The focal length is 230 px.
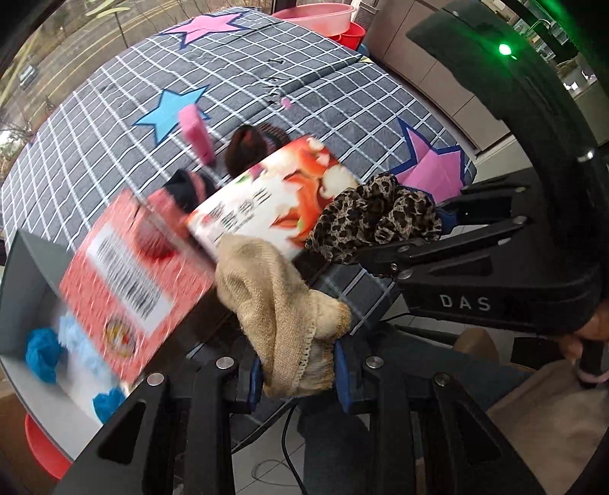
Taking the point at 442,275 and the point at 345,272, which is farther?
the point at 345,272

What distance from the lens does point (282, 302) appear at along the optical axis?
8.2 cm

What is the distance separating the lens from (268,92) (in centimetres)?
28.8

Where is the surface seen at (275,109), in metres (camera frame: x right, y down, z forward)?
(-0.033, -0.213, 0.283)

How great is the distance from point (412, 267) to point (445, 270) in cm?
2.2

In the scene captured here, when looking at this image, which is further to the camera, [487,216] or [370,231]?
[370,231]

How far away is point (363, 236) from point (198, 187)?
159mm

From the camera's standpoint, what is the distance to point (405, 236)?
0.429 feet

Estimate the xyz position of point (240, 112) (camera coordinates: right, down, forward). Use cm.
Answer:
(-8.1, -20.7, 27.4)

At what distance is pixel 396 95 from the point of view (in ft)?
1.07

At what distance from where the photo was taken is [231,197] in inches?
7.46

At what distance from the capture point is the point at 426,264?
9.0 centimetres

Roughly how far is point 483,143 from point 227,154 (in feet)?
5.12

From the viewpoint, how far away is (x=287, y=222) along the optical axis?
0.19 meters

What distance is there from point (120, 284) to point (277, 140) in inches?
8.20

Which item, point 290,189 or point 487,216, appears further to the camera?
point 290,189

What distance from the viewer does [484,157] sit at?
3.204 feet

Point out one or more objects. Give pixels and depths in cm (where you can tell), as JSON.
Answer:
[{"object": "grey checked tablecloth", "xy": [304, 76], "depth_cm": 29.8}, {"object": "beige knitted sock", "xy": [277, 312], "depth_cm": 8.2}, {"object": "red box", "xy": [126, 286], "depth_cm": 8.9}, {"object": "black-and-pink sock", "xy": [190, 187], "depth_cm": 20.1}, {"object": "grey bin", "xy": [34, 289]}, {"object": "pink sponge", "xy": [194, 129], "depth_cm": 19.3}]
